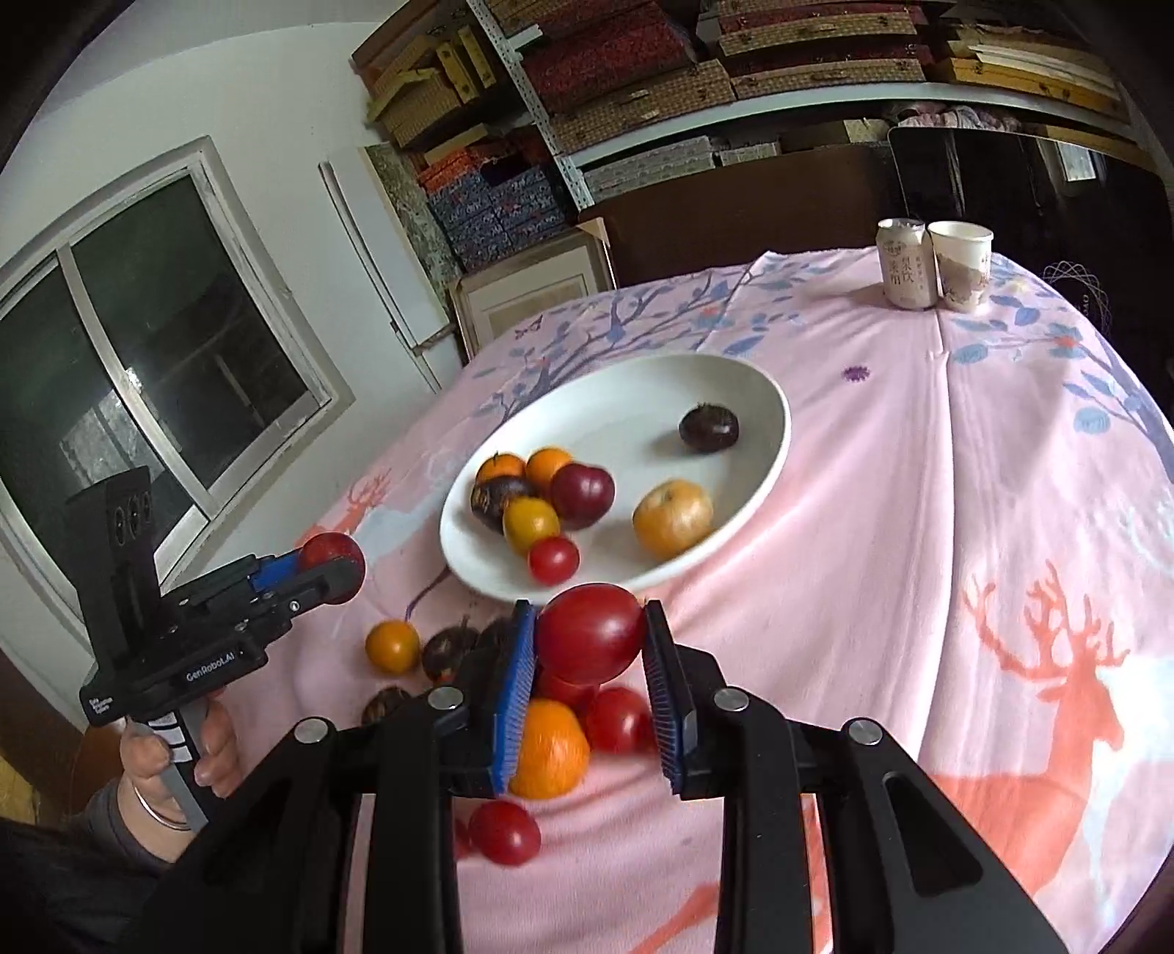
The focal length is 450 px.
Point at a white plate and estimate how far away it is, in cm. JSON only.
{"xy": [617, 419], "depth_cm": 38.4}
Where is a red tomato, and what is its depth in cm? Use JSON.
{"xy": [503, 829], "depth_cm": 14.6}
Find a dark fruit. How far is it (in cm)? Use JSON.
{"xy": [706, 428], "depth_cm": 29.1}
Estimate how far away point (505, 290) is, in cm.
139.9
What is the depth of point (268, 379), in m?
1.167
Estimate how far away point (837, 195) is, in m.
0.819
